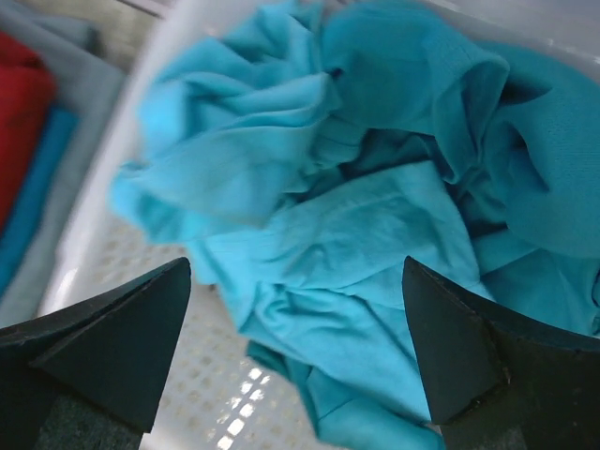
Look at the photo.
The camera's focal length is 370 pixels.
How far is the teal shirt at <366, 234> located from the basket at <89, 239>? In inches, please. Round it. Approximately 6in
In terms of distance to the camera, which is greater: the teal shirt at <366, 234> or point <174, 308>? The teal shirt at <366, 234>
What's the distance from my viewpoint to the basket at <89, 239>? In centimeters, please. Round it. Approximately 20cm
